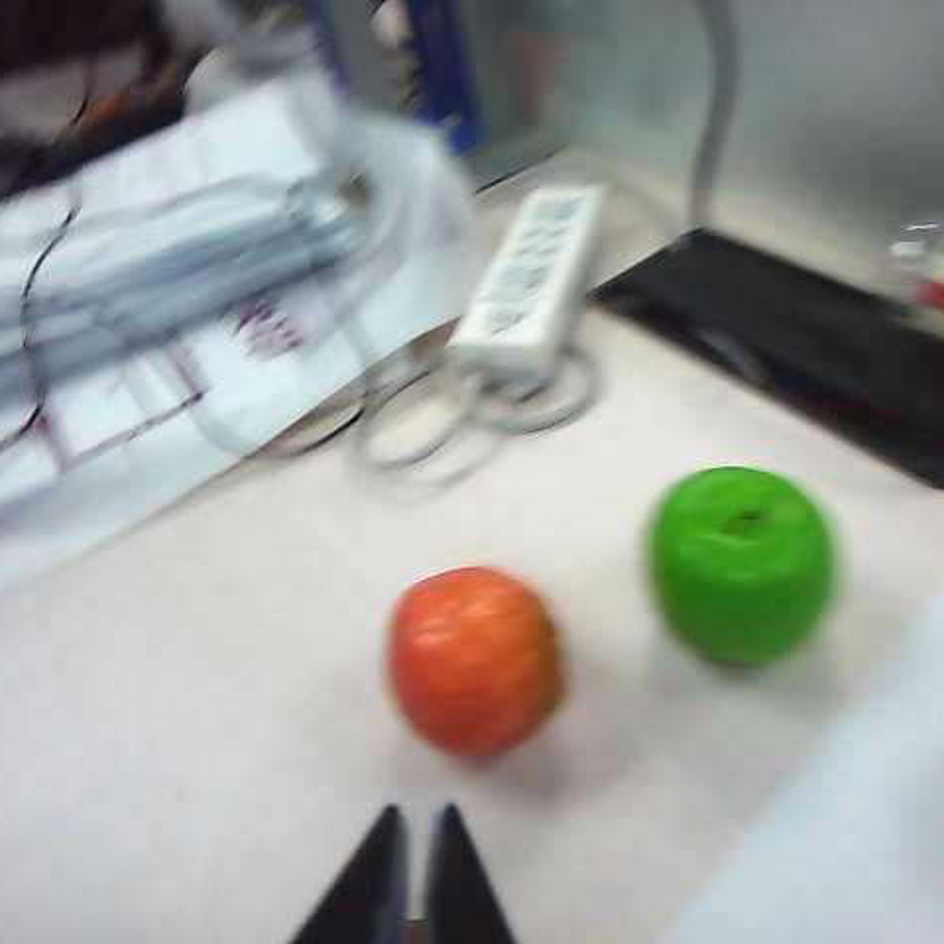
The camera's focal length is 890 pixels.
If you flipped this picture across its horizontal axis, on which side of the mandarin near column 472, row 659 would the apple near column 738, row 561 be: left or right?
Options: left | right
right

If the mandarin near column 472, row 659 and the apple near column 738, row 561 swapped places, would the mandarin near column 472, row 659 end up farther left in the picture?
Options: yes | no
no

